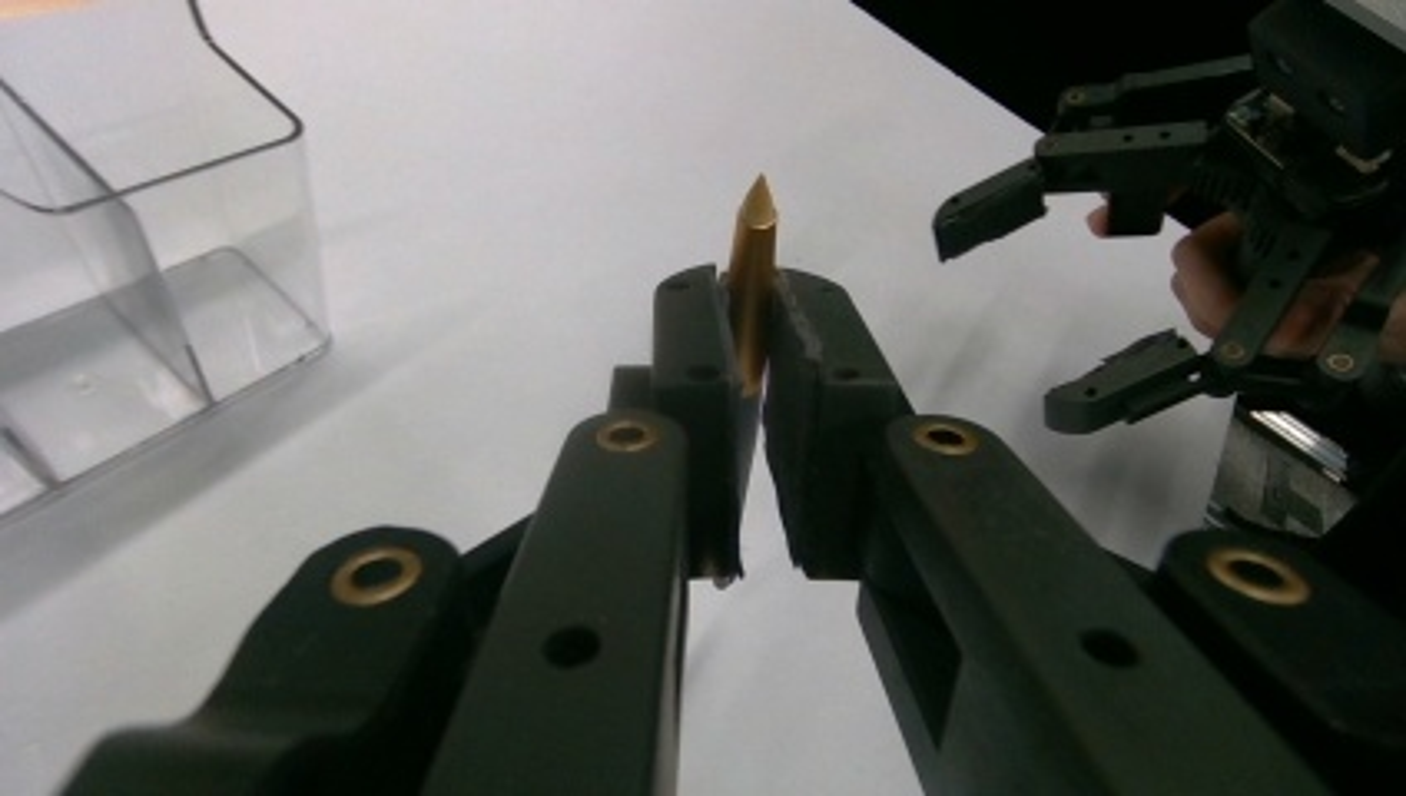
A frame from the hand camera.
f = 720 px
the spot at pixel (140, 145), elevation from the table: 5.2 cm.
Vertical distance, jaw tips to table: 13.7 cm.
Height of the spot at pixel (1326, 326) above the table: 12.5 cm.
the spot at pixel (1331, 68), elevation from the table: 16.8 cm.
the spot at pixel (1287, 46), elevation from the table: 16.6 cm.
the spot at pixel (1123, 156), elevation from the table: 12.1 cm.
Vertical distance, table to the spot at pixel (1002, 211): 8.9 cm.
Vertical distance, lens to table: 21.7 cm.
